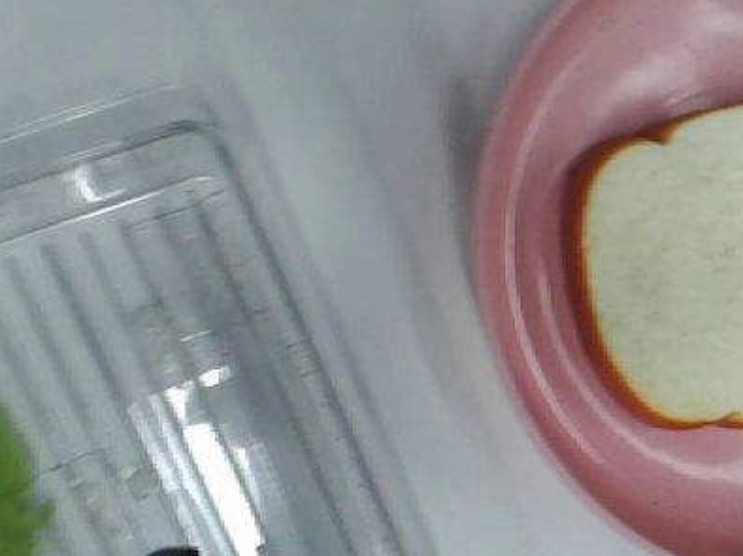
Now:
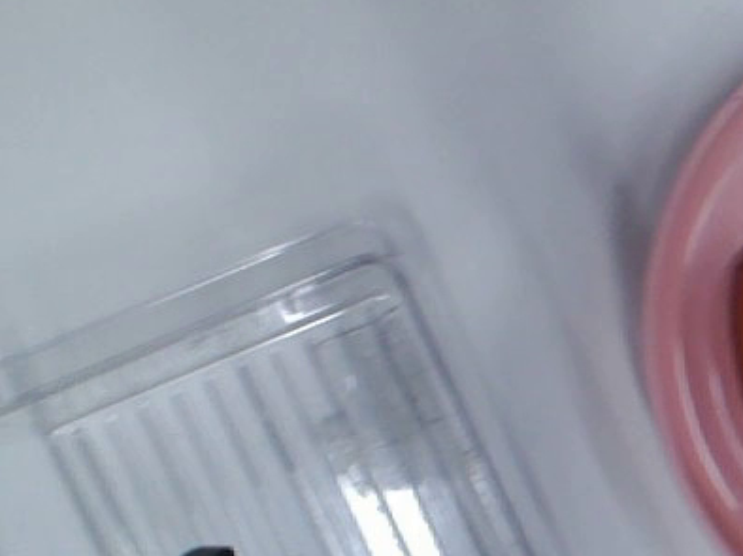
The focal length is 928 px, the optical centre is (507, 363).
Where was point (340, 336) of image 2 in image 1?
[158, 218]
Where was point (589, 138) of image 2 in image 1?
[428, 30]
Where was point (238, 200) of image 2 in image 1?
[43, 62]
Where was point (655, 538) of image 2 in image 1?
[479, 435]
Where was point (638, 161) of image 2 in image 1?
[476, 58]
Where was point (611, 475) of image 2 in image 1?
[439, 374]
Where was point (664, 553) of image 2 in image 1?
[487, 450]
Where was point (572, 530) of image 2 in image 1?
[398, 427]
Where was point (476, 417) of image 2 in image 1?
[303, 310]
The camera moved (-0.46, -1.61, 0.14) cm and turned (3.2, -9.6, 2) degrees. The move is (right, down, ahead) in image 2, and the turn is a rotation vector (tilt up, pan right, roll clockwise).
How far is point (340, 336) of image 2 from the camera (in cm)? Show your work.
In image 1: (158, 218)
Lens distortion: small
Corrected for the turn = (158, 218) rotated by (-3.2, 9.6, -2) degrees = (324, 285)
Parallax in y = 285 - 336 = -51 px
Pixels from centre = 285 - 363 = -78 px
Depth = (focal length * move down - pixels from centre * move ahead) / parallax = (928 * (-1.61) - (-78) * 0.14) / (-51) = (-1494.08 - (-10.92)) / (-51) = -1483.16 / (-51) = 29.1 cm
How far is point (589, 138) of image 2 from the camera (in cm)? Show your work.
In image 1: (428, 30)
Lens distortion: small
Corrected for the turn = (428, 30) rotated by (-3.2, 9.6, -2) degrees = (573, 88)
Parallax in y = 88 - 138 = -50 px
Pixels from centre = 88 - 363 = -275 px
Depth = (focal length * move down - pixels from centre * move ahead) / parallax = (928 * (-1.61) - (-275) * 0.14) / (-50) = (-1494.08 - (-38.5)) / (-50) = -1455.58 / (-50) = 29.1 cm
